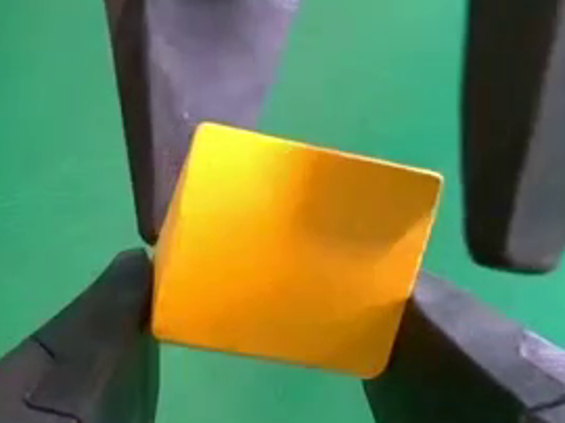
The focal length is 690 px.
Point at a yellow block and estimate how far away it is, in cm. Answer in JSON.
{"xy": [298, 220], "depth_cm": 8.6}
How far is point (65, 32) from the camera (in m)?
0.344
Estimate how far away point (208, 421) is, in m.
0.239
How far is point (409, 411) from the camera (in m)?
0.083
